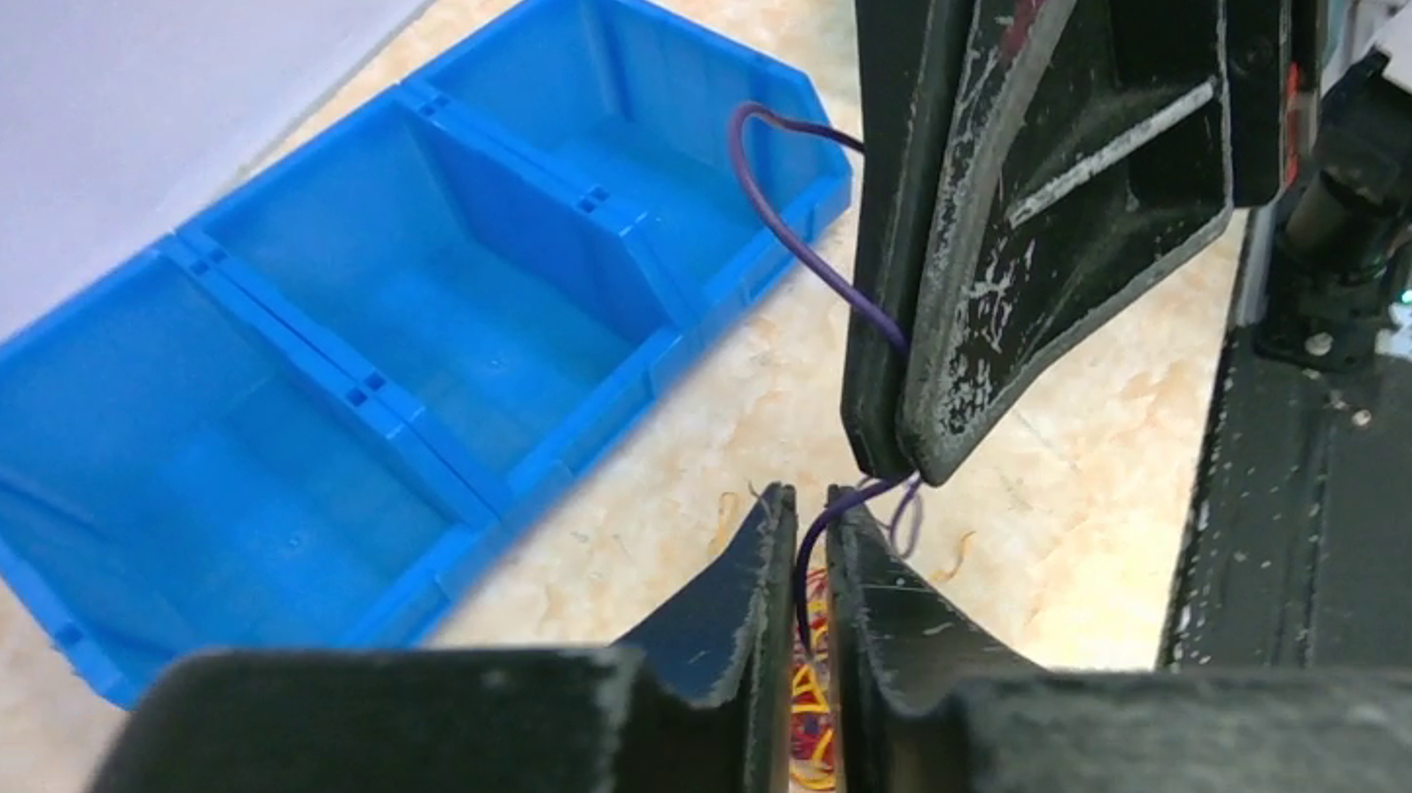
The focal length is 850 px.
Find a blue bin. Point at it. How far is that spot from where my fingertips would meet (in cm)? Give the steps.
Where the fingertips would meet: at (810, 508), depth ≈ 14.9 cm
Blue bin: at (293, 418), depth ≈ 51.5 cm
Forward = object depth - fingertip depth = 51.5 - 14.9 = 36.6 cm
Right of the fingertips ≈ -31.8 cm
Down from the fingertips ≈ -0.7 cm
Straight-line distance = sqrt(forward^2 + right^2 + down^2) = sqrt(36.6^2 + (-31.8)^2 + (-0.7)^2) = 48.5 cm
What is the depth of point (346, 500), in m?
0.485
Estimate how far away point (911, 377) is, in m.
0.107
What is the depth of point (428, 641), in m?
0.445
